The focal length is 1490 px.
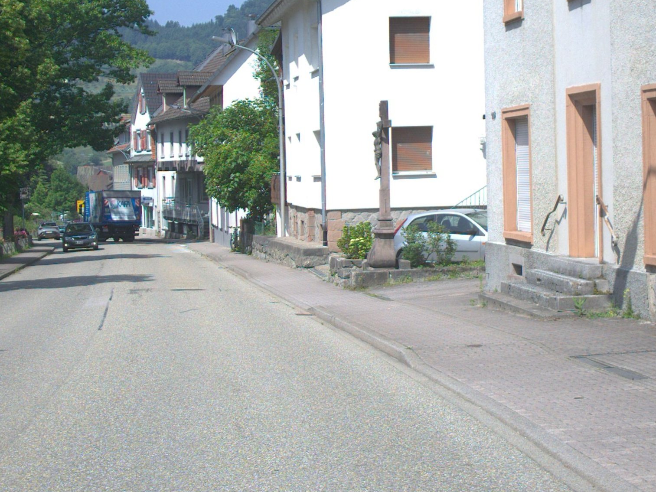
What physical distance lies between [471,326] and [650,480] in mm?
10681

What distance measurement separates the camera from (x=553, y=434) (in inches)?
409

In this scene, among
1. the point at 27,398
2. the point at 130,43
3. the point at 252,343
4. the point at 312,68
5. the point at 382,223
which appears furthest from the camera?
the point at 130,43

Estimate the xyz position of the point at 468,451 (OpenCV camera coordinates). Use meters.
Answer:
(0.94, 1.36, 9.96)

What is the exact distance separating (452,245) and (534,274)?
24.3 feet

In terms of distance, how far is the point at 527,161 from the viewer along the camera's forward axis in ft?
83.7

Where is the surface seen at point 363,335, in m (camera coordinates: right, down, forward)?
(0.48, 1.21, 20.35)

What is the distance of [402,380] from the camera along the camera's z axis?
14.4m

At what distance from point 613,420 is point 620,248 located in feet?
32.1

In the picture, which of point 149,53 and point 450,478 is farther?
point 149,53

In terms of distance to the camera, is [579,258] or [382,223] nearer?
[579,258]

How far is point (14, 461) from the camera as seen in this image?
9.43 metres

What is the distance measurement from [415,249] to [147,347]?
1452 cm

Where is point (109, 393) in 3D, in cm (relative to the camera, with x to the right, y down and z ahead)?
(-194, 131, 1317)

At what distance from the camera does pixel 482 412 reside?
471 inches

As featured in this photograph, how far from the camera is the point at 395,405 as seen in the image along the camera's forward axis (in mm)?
12419

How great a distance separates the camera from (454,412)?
12018 millimetres

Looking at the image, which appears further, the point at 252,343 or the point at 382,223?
the point at 382,223

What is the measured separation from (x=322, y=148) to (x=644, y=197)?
24.6 metres

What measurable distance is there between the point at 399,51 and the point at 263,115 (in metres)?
17.8

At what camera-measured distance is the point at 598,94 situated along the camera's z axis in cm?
2127

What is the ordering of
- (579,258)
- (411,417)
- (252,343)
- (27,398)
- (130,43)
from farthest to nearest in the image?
(130,43) > (579,258) > (252,343) > (27,398) > (411,417)

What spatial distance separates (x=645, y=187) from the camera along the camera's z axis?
1918cm
